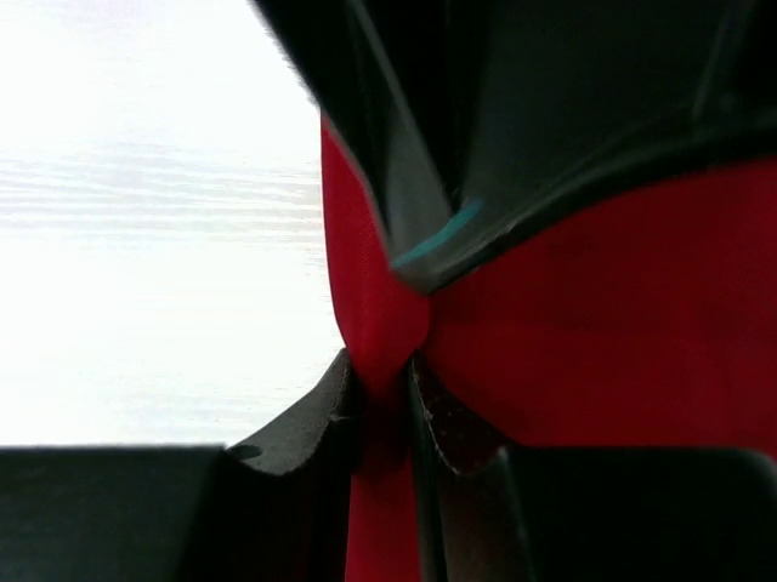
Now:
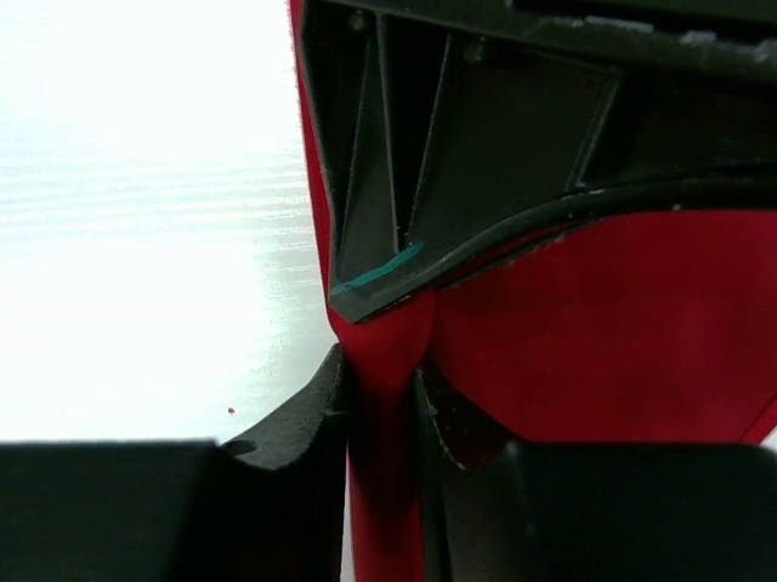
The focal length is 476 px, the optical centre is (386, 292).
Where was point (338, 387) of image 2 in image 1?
on the gripper
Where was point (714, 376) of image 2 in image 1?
hidden
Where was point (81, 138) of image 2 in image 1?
[92, 198]
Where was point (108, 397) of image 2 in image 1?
[93, 423]
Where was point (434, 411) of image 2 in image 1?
on the gripper
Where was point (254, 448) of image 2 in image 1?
on the gripper
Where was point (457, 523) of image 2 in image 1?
on the gripper
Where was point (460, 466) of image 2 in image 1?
on the gripper
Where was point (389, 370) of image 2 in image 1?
moved
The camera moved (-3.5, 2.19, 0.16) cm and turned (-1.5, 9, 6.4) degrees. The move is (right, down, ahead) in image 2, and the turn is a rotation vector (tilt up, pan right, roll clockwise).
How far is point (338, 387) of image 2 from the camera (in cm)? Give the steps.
Same point in image 1: it moves with the camera, so can't triangulate
Depth ~ 11.2 cm
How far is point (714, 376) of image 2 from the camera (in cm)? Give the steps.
Same point in image 1: hidden, so can't triangulate
Depth ~ 16.8 cm
